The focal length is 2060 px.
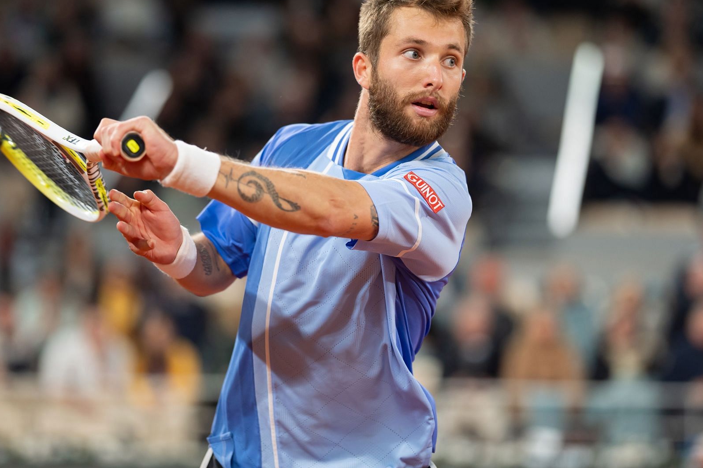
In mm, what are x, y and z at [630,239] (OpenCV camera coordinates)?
(2909, 60, 21522)

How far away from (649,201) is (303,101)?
4055 millimetres

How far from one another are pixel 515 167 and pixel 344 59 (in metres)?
2.52

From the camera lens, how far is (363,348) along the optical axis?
6.88 m

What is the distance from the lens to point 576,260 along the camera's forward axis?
21.5 meters

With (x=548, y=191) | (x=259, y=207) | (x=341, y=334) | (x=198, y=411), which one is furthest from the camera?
(x=548, y=191)

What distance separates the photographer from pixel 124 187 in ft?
71.6

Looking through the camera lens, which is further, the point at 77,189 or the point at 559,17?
the point at 559,17

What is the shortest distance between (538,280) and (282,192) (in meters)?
15.5

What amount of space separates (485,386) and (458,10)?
8.39 meters

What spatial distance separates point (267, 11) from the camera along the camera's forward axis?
96.0 feet

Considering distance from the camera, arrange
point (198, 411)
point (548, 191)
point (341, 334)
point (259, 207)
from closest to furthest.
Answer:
point (259, 207)
point (341, 334)
point (198, 411)
point (548, 191)

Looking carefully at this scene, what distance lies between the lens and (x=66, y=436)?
576 inches

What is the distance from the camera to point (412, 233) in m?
6.26

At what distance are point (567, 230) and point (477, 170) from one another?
116 cm

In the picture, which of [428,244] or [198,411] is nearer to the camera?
[428,244]

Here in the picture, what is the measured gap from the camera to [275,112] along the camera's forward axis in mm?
23702

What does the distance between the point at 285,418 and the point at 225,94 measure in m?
16.9

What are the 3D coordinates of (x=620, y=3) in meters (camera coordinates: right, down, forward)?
(3.56, -3.06, 27.26)

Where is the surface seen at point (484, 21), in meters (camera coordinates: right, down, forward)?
(1.78, -2.84, 27.53)

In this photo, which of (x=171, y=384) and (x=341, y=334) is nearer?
(x=341, y=334)

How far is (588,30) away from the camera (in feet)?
90.9

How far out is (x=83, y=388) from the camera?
1617 cm
